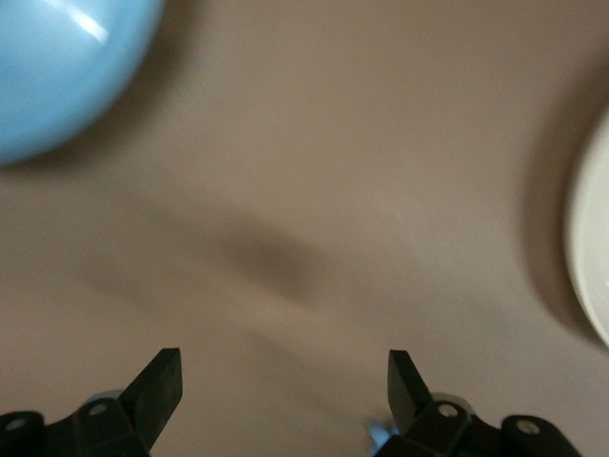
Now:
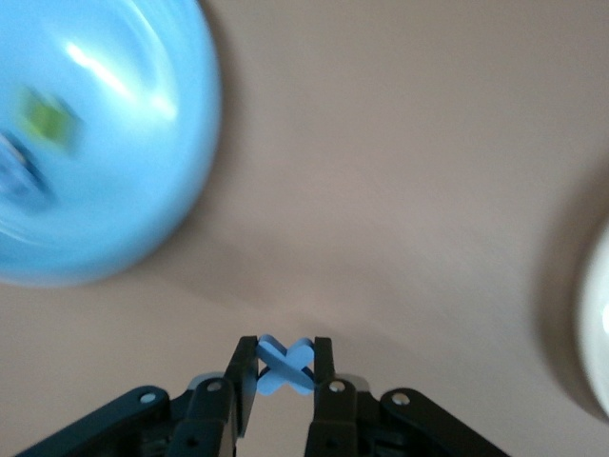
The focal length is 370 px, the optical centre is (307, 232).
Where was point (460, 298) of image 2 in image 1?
[448, 211]
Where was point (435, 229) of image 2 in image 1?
[424, 134]
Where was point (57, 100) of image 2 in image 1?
out of view
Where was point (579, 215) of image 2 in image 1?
[575, 122]
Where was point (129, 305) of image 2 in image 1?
[81, 217]
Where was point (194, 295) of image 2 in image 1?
[156, 206]
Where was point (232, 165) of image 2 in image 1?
[199, 53]
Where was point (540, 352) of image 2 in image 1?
[529, 271]
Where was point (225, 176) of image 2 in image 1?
[191, 66]
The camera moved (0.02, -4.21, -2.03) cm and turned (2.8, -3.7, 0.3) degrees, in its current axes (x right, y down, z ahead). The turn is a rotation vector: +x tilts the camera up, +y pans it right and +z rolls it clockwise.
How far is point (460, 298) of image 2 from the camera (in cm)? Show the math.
Same point in image 1: (448, 211)
Lens distortion: small
Corrected for the turn = (448, 211) rotated by (-2.8, 3.7, -0.3) degrees = (476, 228)
Disparity in y = 228 − 298 = -70 px
Pixels from centre = 228 − 232 = -4 px
Depth = (focal length × move down − pixels from centre × move ahead) / disparity = (370 × (-4.21) − (-4) × (-2.03)) / (-70) = (-1557.7 − 8.12) / (-70) = -1565.82 / (-70) = 22.4 cm
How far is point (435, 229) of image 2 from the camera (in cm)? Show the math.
Same point in image 1: (424, 134)
Lens distortion: small
Corrected for the turn = (424, 134) rotated by (-2.8, 3.7, -0.3) degrees = (449, 150)
Disparity in y = 150 − 229 = -79 px
Pixels from centre = 150 − 232 = -82 px
Depth = (focal length × move down − pixels from centre × move ahead) / disparity = (370 × (-4.21) − (-82) × (-2.03)) / (-79) = (-1557.7 − 166.46) / (-79) = -1724.16 / (-79) = 21.8 cm
